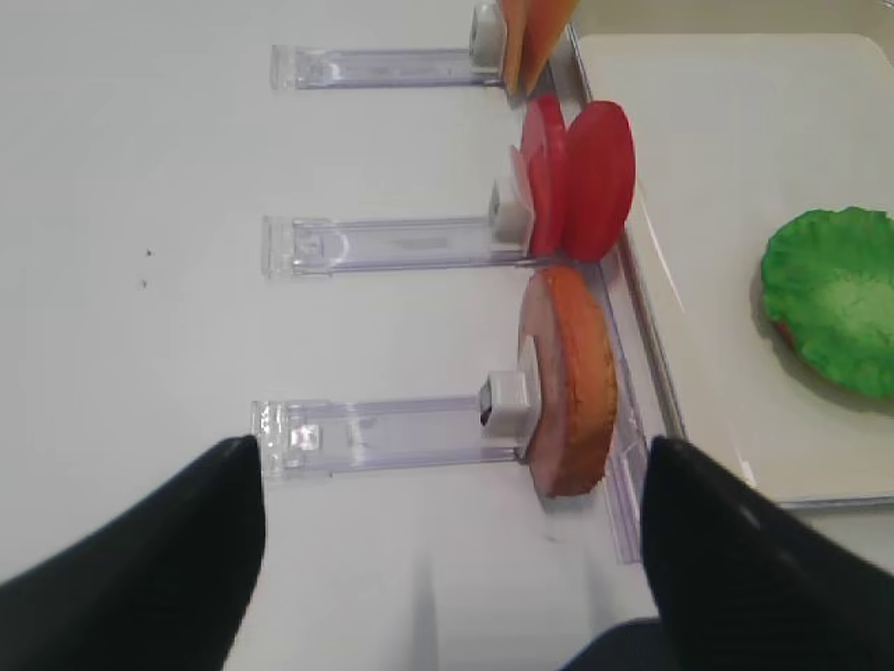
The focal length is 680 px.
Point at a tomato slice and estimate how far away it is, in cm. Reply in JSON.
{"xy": [601, 139], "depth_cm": 32.9}
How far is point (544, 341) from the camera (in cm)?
27.6
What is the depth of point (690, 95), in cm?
46.3
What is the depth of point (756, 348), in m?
0.364
